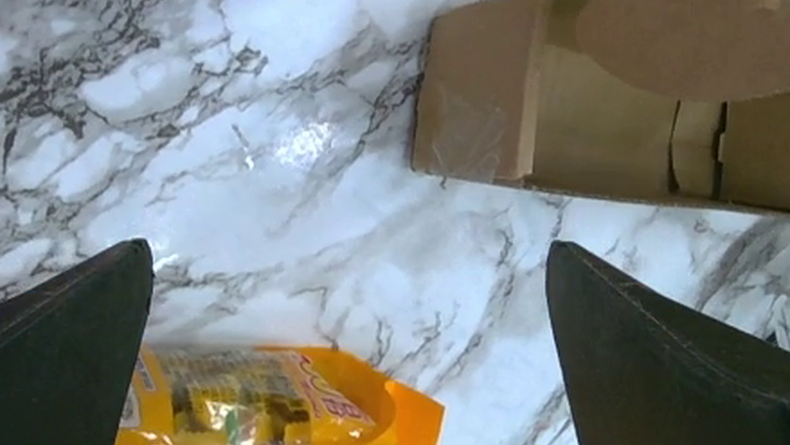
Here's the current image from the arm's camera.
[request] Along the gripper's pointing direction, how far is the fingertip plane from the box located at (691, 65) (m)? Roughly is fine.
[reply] It's 0.06 m.
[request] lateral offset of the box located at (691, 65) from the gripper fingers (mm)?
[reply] From here, 93 mm right.
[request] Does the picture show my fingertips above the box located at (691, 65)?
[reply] No.
